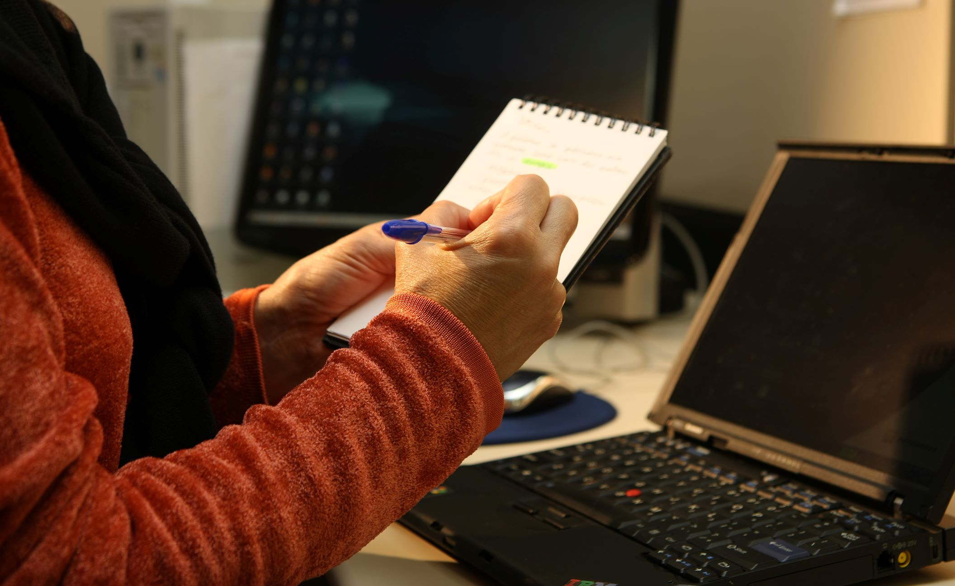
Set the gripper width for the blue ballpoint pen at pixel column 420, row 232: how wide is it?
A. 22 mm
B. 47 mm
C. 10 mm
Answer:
C
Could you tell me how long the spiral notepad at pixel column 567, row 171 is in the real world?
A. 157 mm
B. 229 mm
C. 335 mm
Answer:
B
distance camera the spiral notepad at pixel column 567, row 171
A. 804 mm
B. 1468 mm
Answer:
A
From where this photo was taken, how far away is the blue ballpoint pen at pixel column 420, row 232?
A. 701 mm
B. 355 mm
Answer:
A
